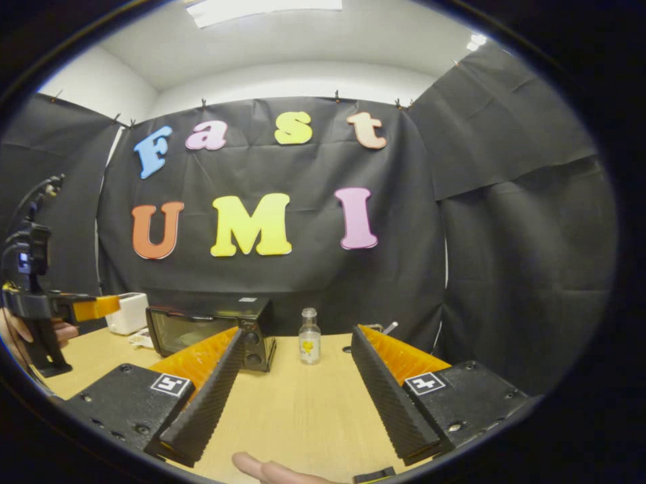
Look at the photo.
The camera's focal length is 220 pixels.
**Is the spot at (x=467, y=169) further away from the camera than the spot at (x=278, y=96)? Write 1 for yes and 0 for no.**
0

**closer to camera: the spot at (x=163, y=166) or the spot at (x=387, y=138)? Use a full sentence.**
Comparing how far the spot at (x=163, y=166) and the spot at (x=387, y=138) are from the camera, the nearer is the spot at (x=163, y=166).

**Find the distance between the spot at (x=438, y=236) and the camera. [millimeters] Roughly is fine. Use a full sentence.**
The distance from the camera to the spot at (x=438, y=236) comes out to 967mm.

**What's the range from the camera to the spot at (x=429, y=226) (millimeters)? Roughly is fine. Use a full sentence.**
The picture puts the spot at (x=429, y=226) at a depth of 970mm.

